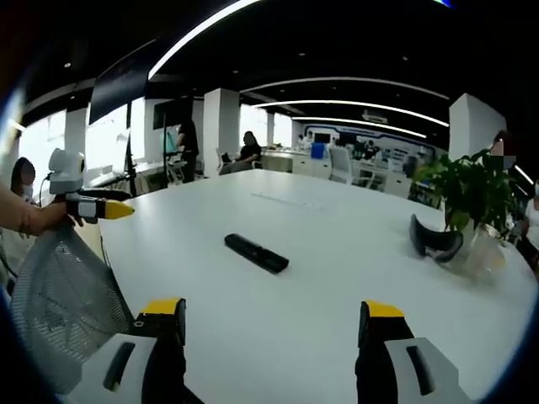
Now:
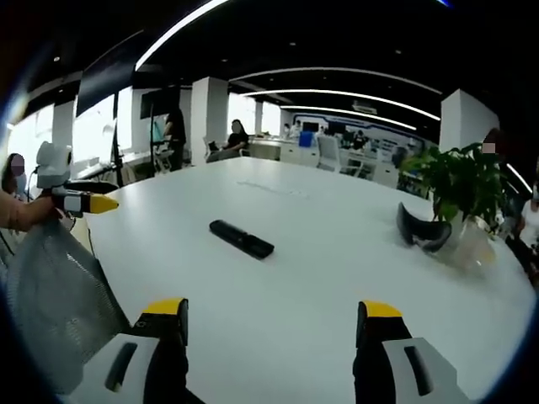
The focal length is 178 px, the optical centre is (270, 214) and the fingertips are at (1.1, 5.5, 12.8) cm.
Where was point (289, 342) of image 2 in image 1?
[299, 354]
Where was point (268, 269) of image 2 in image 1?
[282, 283]
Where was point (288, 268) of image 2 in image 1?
[301, 282]
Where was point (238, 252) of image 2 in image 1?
[252, 265]
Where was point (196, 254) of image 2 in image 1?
[210, 266]
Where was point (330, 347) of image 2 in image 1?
[339, 356]
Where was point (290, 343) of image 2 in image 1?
[301, 354]
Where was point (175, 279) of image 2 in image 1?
[186, 287]
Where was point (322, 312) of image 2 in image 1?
[334, 324]
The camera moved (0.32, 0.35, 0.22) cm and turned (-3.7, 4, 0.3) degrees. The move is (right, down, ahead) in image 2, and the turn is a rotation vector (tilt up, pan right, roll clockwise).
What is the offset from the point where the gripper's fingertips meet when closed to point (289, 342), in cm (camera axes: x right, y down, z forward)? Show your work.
In image 1: (299, 354)
Lens distortion: too large to triangulate
Estimated depth ≈ 16.2 cm
Right of the camera ≈ 2.1 cm
Down from the camera ≈ 14.5 cm
From the fingertips = (right, down, depth) − fingertips = (2.1, 14.5, 16.2) − (1.1, 5.5, 12.8) = (1.0, 9.0, 3.4) cm
Would closing now pinch that exact spot? no
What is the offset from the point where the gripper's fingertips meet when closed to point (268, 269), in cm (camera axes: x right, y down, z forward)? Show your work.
In image 1: (282, 283)
Lens distortion: small
With the camera's turn undone = (282, 283) rotated by (3.7, -4, -0.3) degrees = (270, 270)
Disparity in x = 270 − 268 = 2 px, too small to triangulate
Estimated depth ≈ 27.3 cm
Right of the camera ≈ -0.3 cm
Down from the camera ≈ 8.8 cm
From the fingertips = (right, down, depth) − fingertips = (-0.3, 8.8, 27.3) − (1.1, 5.5, 12.8) = (-1.4, 3.3, 14.5) cm
Would closing now pinch that exact spot? no
